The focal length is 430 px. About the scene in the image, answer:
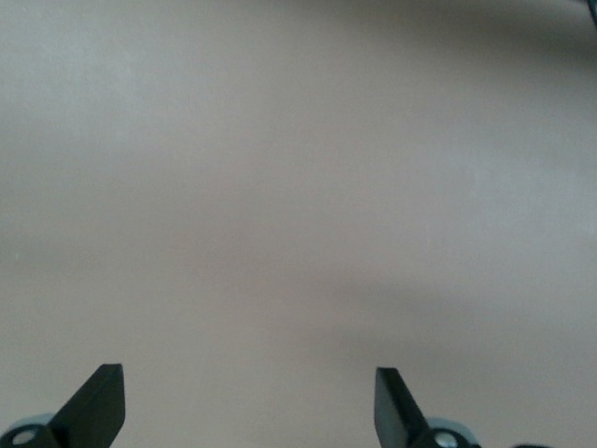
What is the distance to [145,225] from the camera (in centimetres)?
56.3

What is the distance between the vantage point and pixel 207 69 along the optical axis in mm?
544

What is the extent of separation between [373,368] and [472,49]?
0.453 metres

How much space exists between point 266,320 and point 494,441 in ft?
1.251

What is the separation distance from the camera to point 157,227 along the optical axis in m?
0.565

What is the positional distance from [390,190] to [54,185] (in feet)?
1.463

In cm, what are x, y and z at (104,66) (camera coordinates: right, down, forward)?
(-24.9, -20.1, 53.4)

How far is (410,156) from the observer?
57.7 cm

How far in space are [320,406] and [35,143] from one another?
0.526 m

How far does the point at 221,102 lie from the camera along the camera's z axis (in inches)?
21.70

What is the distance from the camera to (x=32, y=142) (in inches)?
21.19

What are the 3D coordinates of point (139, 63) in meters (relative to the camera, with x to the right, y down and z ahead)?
(-0.204, -0.206, 0.537)

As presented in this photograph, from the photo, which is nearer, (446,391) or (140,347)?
(140,347)

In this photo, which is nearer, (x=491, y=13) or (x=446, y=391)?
(x=491, y=13)

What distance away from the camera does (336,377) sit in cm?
60.8

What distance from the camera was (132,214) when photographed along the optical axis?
22.05 inches

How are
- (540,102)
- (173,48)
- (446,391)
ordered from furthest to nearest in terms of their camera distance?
1. (446,391)
2. (540,102)
3. (173,48)

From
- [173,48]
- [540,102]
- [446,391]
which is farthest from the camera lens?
[446,391]

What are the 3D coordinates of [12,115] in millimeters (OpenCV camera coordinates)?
(-369, -140, 532)

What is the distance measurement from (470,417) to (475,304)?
168mm

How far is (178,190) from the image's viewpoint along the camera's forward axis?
56.1 centimetres

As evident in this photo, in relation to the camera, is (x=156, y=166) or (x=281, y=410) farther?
(x=281, y=410)

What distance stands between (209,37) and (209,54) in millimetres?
22
